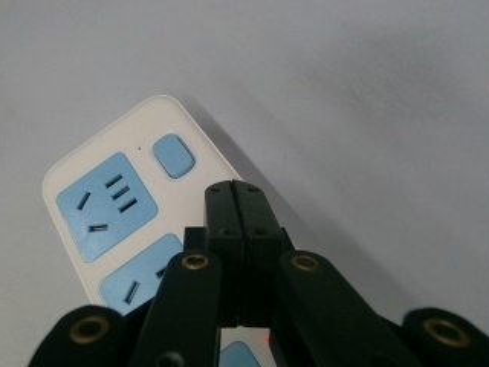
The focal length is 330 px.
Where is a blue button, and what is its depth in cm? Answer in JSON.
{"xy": [173, 155], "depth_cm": 12.9}
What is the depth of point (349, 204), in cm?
13.8
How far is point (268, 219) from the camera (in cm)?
8.2
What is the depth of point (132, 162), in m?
0.134
